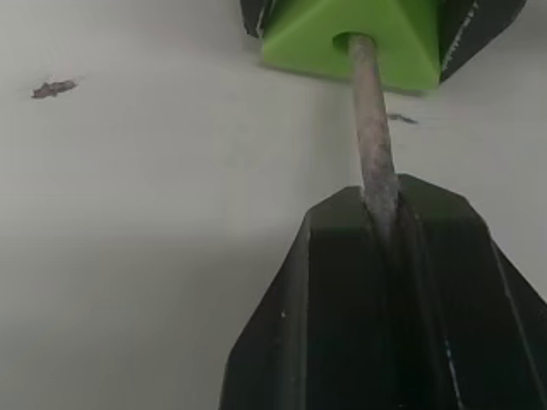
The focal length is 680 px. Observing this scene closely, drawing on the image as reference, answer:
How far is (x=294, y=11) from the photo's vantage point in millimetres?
112

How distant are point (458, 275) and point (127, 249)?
65mm

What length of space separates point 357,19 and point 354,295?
0.058 m

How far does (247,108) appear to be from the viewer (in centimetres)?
12.5

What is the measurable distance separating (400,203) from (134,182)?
54mm

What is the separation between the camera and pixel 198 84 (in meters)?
0.127

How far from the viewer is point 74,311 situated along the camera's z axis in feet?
0.372

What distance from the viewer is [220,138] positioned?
0.406 ft

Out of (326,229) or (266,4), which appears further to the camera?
(266,4)

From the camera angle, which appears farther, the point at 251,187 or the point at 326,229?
the point at 251,187

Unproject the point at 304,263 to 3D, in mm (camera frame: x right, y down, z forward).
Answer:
(3, 6, 72)

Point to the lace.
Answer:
(367, 119)

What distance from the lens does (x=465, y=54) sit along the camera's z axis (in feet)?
0.369

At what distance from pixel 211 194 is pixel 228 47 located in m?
0.029

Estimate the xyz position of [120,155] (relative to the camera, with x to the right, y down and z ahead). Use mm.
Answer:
(-27, -9, 122)

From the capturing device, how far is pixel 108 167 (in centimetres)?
12.2

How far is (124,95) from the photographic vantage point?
0.126m

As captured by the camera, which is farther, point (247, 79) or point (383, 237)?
point (247, 79)
